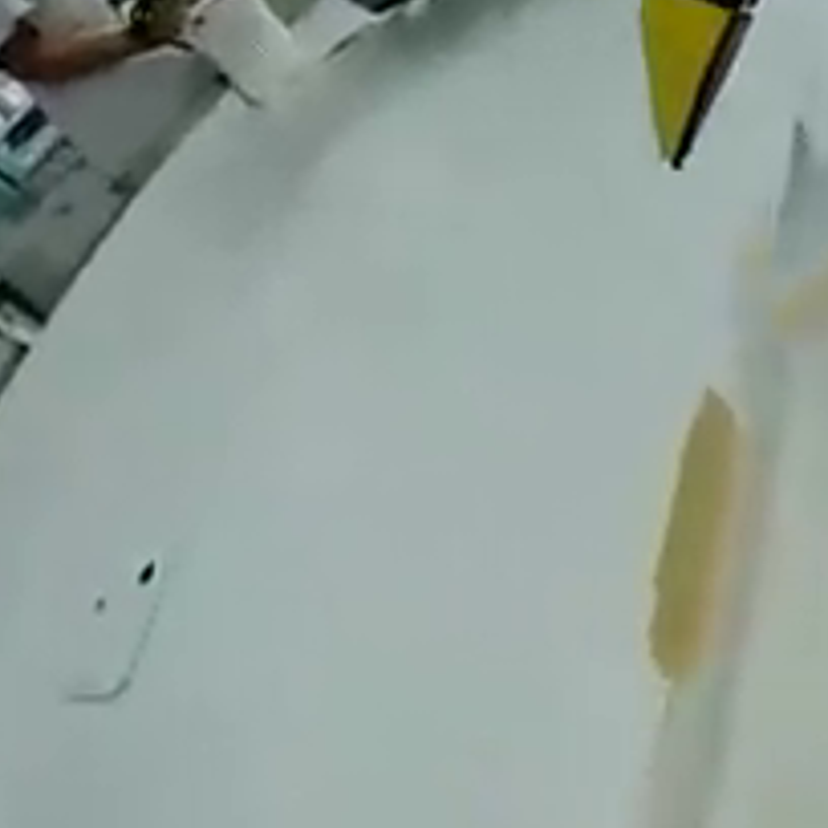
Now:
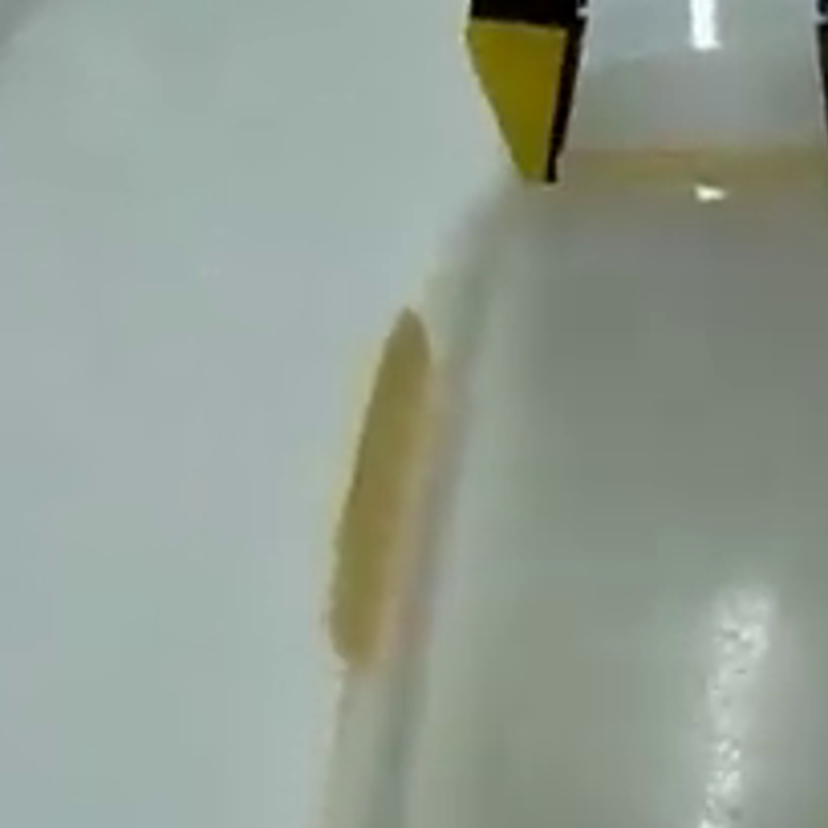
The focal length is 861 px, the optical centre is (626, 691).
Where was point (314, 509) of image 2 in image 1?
[638, 556]
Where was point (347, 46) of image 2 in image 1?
[635, 152]
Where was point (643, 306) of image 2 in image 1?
out of view
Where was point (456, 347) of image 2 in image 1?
[759, 416]
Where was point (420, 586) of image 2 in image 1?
[727, 619]
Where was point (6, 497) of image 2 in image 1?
[364, 548]
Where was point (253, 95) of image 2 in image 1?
[558, 200]
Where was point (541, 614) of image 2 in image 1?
out of view
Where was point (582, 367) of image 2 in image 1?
out of view
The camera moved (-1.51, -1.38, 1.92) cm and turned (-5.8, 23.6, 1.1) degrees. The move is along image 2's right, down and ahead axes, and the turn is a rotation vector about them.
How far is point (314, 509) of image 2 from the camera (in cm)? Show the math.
In image 1: (638, 556)
Lens distortion: too large to triangulate
Depth: about 15.9 cm
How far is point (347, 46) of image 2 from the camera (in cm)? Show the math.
In image 1: (635, 152)
Lens distortion: too large to triangulate
Depth: about 21.3 cm
